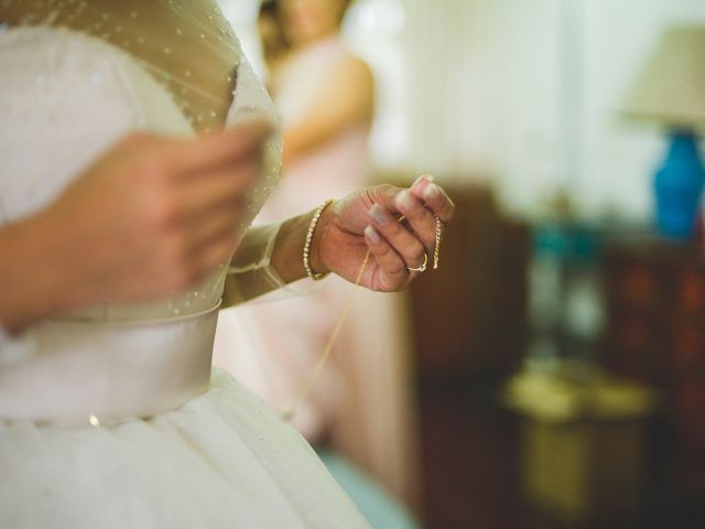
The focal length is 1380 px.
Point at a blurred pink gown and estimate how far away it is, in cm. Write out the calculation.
Pixel: (307, 321)
Edge pixels: (294, 56), (393, 493)
Apparent size = sqrt((393 - 294)^2 + (493 - 56)^2) = 448 px
Actual size: about 79.2 cm
Depth = focal length * actual size / apparent size = 1380 * 79.2 / 448 = 244.0 cm
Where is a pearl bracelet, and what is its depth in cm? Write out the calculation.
Pixel: (311, 240)
Edge pixels: (310, 277), (321, 204)
Apparent size = sqrt((321 - 310)^2 + (277 - 204)^2) = 74 px
Actual size: about 6.6 cm
Depth = focal length * actual size / apparent size = 1380 * 6.6 / 74 = 123.1 cm
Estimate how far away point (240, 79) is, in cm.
114.5
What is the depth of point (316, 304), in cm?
229.1
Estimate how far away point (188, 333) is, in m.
1.125
